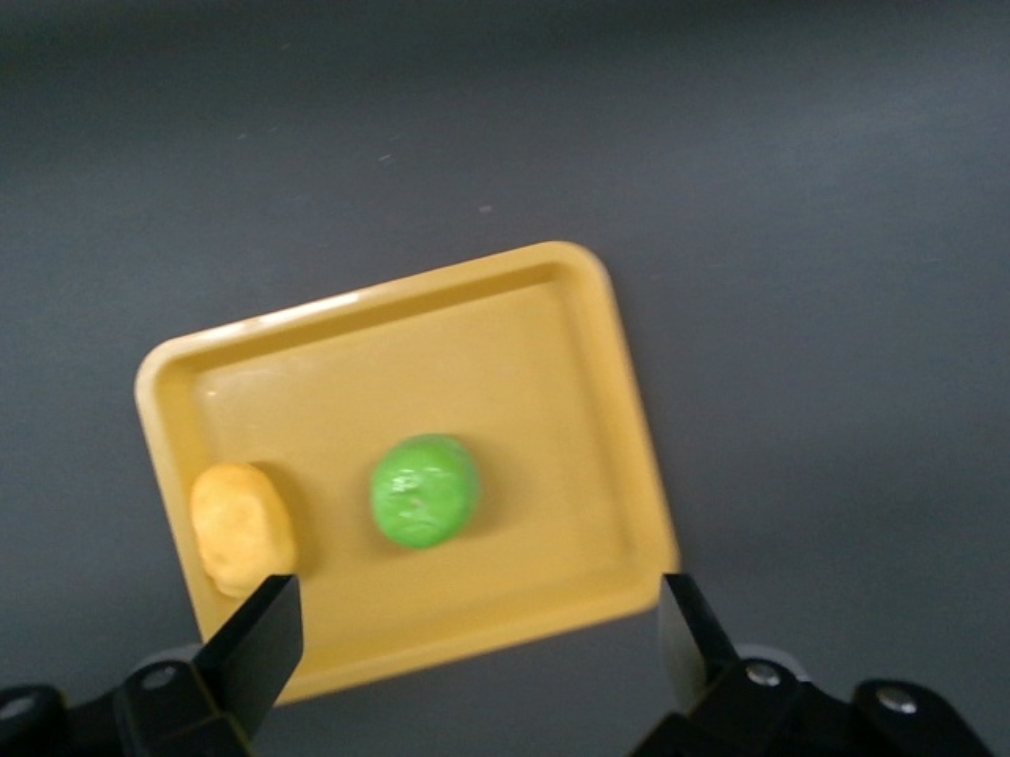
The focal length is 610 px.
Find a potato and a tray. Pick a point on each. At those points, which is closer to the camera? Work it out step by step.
Potato: pixel (242, 529), depth ≈ 38.5 cm
Tray: pixel (521, 331), depth ≈ 44.7 cm
Compare the depths: 38.5 < 44.7
Closer: potato
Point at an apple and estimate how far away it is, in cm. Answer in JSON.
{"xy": [425, 491], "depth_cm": 38.1}
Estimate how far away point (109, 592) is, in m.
0.445
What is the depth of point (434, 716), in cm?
45.3
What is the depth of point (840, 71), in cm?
45.1
